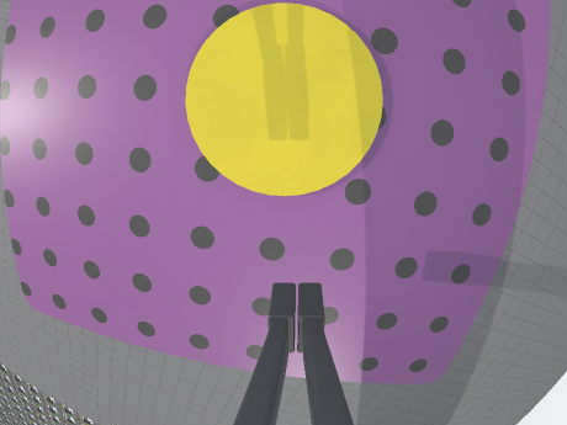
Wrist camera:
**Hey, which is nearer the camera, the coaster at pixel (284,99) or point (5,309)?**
the coaster at pixel (284,99)

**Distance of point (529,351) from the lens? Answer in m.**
It's about 0.193 m away.

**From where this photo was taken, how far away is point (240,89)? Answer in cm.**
Depth: 13.9 cm.

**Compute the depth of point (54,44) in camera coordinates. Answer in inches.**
Roughly 5.3 in from the viewpoint.

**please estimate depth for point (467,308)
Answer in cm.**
Somewhere near 17.8 cm.

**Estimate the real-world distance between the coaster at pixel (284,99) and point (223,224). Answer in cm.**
About 7.1 cm.

